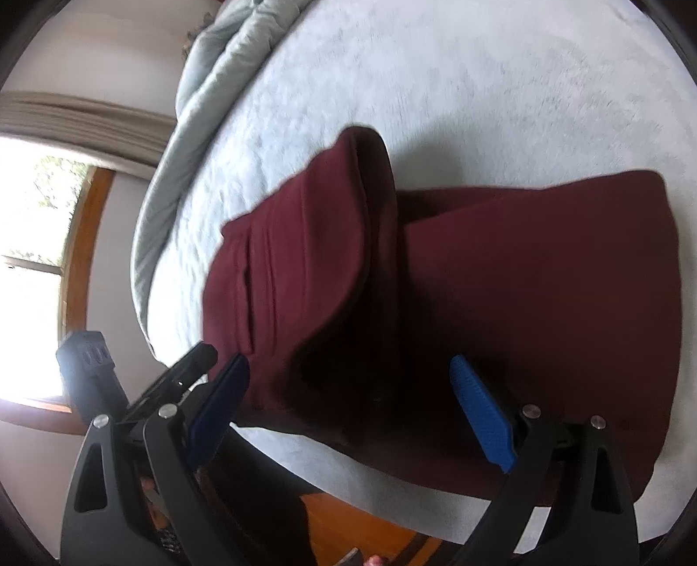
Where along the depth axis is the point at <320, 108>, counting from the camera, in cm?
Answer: 29.7
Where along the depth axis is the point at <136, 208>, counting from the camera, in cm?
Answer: 108.7
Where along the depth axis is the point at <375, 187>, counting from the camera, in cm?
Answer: 14.6
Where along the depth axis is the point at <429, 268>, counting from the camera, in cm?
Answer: 13.4
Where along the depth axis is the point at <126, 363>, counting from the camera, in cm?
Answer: 101.8
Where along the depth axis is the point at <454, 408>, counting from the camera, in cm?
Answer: 11.7
